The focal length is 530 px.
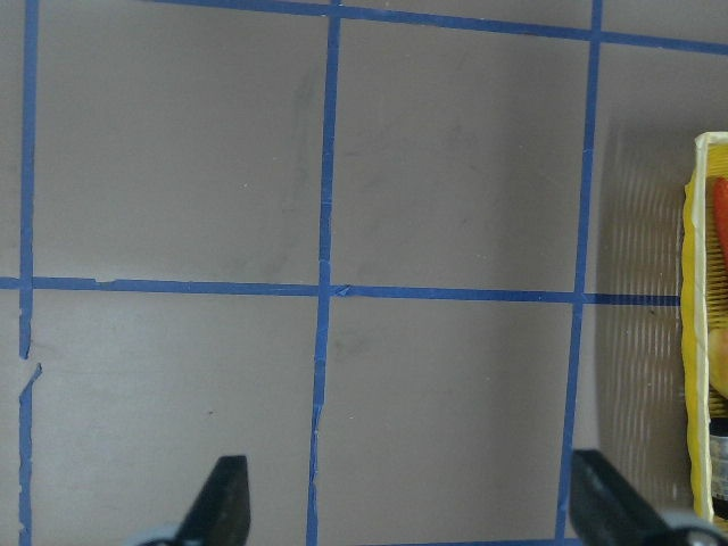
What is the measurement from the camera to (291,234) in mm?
456

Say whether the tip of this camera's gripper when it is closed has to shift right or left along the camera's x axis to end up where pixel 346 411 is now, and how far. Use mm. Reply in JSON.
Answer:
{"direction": "left", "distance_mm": 33}

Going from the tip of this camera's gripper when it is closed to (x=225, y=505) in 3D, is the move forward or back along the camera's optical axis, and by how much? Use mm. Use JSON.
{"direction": "back", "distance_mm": 39}

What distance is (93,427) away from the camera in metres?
0.45

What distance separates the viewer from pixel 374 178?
46.2 cm

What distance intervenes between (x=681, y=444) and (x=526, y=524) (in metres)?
0.17

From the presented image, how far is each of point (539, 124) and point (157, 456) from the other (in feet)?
1.47

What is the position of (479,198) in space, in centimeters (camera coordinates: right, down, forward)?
(9.8, -6.4, 47.5)

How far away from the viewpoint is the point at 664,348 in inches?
19.99

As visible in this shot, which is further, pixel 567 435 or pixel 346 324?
pixel 567 435

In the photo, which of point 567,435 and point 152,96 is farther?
point 567,435

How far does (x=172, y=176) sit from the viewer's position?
441mm

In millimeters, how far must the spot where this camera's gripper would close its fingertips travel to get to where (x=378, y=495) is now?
355

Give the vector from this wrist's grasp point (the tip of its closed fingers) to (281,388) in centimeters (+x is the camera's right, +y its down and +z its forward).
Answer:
(-9.0, 4.5, 30.5)

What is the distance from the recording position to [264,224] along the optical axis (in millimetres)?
453

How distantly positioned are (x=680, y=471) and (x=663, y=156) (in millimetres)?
310

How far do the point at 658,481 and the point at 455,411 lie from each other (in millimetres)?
222

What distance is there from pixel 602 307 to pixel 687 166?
0.513 ft

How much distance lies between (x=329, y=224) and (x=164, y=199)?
0.14 m

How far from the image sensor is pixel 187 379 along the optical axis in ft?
1.49

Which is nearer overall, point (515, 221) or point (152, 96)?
point (152, 96)

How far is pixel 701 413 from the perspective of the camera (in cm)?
46.8

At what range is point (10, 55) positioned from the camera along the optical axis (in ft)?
1.37

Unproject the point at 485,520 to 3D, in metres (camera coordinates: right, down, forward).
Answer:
(0.108, 0.238, 0.498)

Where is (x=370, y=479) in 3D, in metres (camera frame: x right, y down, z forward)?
(-0.001, 0.192, 0.481)
